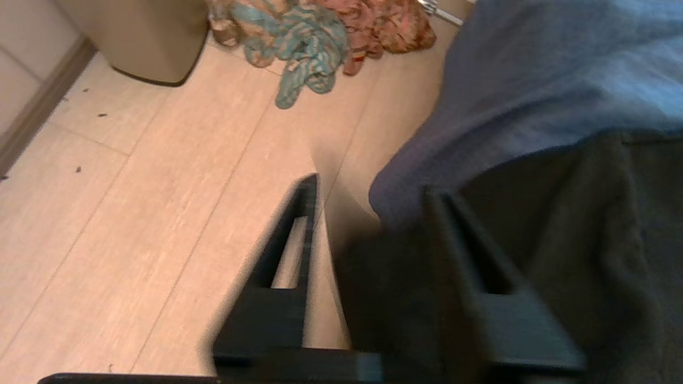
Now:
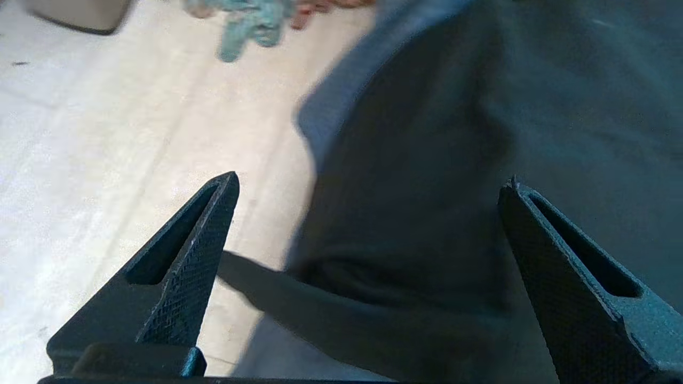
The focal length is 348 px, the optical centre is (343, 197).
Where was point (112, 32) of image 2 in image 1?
[181, 84]
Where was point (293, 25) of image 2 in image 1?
[346, 72]
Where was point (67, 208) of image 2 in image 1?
[136, 250]
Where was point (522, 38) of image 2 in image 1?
[644, 188]
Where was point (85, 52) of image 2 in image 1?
[156, 102]
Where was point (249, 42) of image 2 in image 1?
[304, 89]
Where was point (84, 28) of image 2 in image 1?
[157, 81]
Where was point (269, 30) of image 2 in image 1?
[323, 77]
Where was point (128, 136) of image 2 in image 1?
[191, 181]
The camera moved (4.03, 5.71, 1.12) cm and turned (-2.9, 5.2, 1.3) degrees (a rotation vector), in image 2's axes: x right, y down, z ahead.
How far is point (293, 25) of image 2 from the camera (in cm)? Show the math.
In image 1: (346, 72)
Lens distortion: small
Corrected for the turn = (346, 72) rotated by (2.9, -5.2, -1.3) degrees = (311, 52)
Disparity in y = 52 − 25 = 27 px
Pixels from centre = 52 − 197 = -145 px
Depth = (focal length × move down − pixels from centre × move ahead) ÷ disparity = (348 × 5.71 − (-145) × 1.12) ÷ 27 = (1987.08 − (-162.4)) ÷ 27 = 2149.48 ÷ 27 = 79.6 cm
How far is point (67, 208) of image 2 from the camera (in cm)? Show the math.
In image 1: (136, 250)
Lens distortion: small
Corrected for the turn = (136, 250) rotated by (2.9, -5.2, -1.3) degrees = (94, 240)
Disparity in y = 240 − 208 = 32 px
Pixels from centre = 240 − 197 = 43 px
Depth = (focal length × move down − pixels from centre × move ahead) ÷ disparity = (348 × 5.71 − 43 × 1.12) ÷ 32 = (1987.08 − 48.16) ÷ 32 = 1938.92 ÷ 32 = 60.6 cm
